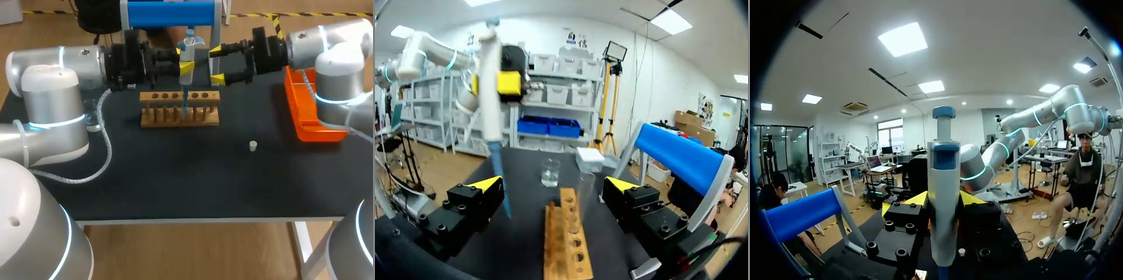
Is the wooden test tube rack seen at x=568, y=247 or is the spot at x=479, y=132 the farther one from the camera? The spot at x=479, y=132
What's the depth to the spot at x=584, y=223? 0.33 meters
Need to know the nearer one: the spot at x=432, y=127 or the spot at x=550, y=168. The spot at x=550, y=168
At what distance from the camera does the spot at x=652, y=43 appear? 2.02 meters
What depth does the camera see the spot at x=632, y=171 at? 2.21 meters
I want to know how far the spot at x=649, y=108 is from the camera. 2.43 meters
